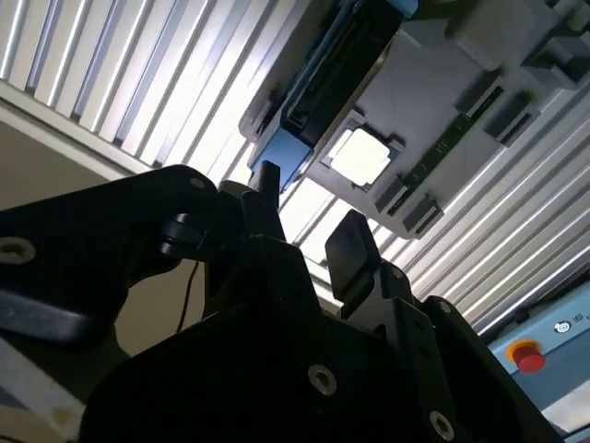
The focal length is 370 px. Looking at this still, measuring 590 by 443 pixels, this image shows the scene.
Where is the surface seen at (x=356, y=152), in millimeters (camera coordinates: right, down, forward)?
(54, -59, 316)

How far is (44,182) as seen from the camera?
35.5 centimetres

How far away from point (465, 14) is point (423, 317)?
279mm

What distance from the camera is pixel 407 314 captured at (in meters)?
0.09

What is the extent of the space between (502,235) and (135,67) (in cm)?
38.8

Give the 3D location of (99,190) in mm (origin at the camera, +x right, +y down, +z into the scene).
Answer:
(-47, -7, 88)

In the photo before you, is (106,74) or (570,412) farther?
(570,412)

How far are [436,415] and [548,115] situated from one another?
0.35 m

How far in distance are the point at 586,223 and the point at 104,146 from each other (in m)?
0.48

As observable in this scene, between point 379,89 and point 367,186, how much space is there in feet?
0.28

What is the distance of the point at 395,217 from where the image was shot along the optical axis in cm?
35.7

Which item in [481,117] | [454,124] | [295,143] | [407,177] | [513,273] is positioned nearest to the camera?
[295,143]

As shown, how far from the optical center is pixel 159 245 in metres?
0.10

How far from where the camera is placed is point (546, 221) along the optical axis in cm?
37.3

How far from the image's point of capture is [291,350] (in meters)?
0.07

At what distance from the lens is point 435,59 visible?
0.962ft

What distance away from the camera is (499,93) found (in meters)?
0.28

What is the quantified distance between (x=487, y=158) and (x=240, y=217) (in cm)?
30.4

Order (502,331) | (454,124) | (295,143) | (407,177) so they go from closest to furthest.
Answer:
1. (295,143)
2. (454,124)
3. (407,177)
4. (502,331)

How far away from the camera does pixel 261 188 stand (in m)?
0.13

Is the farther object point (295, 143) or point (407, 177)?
point (407, 177)

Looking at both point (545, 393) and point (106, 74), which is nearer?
point (106, 74)

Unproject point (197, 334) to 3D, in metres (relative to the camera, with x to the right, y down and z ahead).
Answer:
(-0.019, 0.022, 0.071)
